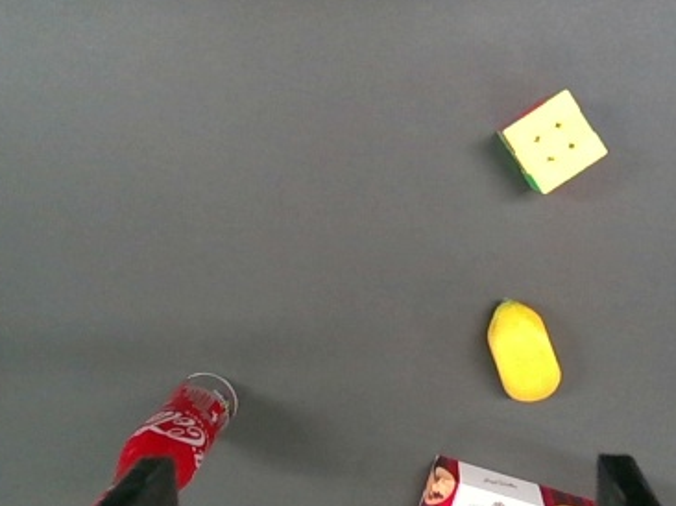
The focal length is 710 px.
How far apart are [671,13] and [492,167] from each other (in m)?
0.187

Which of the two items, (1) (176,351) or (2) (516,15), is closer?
(2) (516,15)

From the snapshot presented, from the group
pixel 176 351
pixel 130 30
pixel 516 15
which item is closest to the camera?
pixel 516 15

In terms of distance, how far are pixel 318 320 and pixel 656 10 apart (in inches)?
14.65

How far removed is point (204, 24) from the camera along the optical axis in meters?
0.573

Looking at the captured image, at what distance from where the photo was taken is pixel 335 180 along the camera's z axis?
582 mm

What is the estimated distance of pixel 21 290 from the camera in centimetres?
62.9

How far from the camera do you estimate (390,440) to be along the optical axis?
2.023 feet

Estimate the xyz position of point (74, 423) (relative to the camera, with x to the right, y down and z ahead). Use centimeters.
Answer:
(-22.3, 14.6, 64.5)

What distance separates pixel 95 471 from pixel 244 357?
16.9cm

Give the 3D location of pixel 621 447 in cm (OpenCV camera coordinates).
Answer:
(24.5, 16.9, 59.6)

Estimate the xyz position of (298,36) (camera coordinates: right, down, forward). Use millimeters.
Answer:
(-31, -173, 566)

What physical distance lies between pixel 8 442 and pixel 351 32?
45.7cm

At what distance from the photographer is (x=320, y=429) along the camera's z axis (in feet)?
2.040

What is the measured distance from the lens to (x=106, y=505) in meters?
0.126

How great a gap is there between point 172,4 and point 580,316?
1.366ft

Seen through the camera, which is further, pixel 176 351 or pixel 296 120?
pixel 176 351

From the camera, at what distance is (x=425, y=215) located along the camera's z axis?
57.9 centimetres

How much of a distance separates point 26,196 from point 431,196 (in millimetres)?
332

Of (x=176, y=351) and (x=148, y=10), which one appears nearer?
(x=148, y=10)

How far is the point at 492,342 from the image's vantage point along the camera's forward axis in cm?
55.5

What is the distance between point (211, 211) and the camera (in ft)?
1.964

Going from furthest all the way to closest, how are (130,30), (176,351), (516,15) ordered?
(176,351), (130,30), (516,15)
